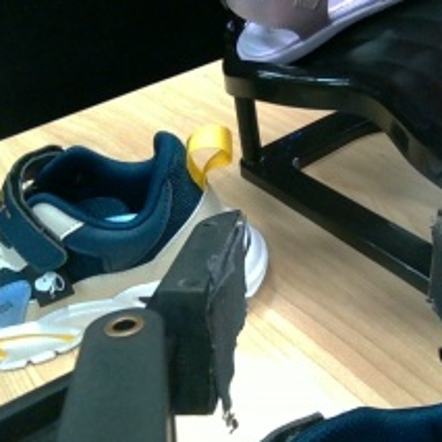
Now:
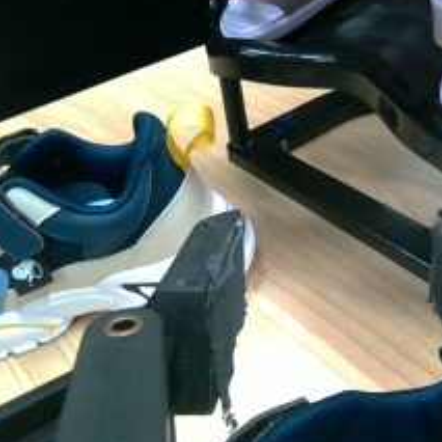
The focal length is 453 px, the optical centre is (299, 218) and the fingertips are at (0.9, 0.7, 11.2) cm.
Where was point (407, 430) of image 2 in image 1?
out of view
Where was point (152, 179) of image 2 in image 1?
[172, 197]
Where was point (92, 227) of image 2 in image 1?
[113, 242]
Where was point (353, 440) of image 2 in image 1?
out of view
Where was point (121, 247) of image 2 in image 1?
[140, 262]
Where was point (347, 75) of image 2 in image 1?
[360, 99]
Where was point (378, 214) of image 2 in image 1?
[386, 232]
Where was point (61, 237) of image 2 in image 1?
[83, 251]
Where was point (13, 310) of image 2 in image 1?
[34, 320]
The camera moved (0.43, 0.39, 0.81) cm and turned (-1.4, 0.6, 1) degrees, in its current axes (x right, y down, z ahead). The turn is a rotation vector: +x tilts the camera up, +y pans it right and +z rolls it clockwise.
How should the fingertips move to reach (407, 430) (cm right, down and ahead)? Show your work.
Same point in image 1: out of view, so can't triangulate
Depth by eye ≈ 12.8 cm
Right of the camera = (x − centre x) × depth / focal length = (407 − 299) × 12.8 / 453 = 3.1 cm
Down from the camera = (y − centre y) × depth / focal length = (430 − 218) × 12.8 / 453 = 6.0 cm
Offset = (right, down, depth) − fingertips = (3.1, 6.0, 12.8) − (0.9, 0.7, 11.2) = (2.2, 5.3, 1.6) cm
Between the fingers? no
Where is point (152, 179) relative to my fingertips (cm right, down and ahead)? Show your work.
Same point in image 1: (172, 197)
Lens distortion: small
With the camera's turn undone = (172, 197) rotated by (1.4, -0.6, -1) degrees = (166, 188)
Shift in x = 166 − 152 = 14 px
Pixels from centre = 166 − 299 = -133 px
Depth = (focal length × move right − pixels from centre × move ahead) / shift = (453 × 0.43 − (-133) × 0.81) / 14 = (194.79 − (-107.73)) / 14 = 302.52 / 14 = 21.6 cm
Right of the camera = (x − centre x) × depth / focal length = (152 − 299) × 21.6 / 453 = -7.0 cm
Down from the camera = (y − centre y) × depth / focal length = (179 − 218) × 21.6 / 453 = -1.9 cm
Offset = (right, down, depth) − fingertips = (-7.0, -1.9, 21.6) − (0.9, 0.7, 11.2) = (-7.9, -2.6, 10.4) cm
Between the fingers? no
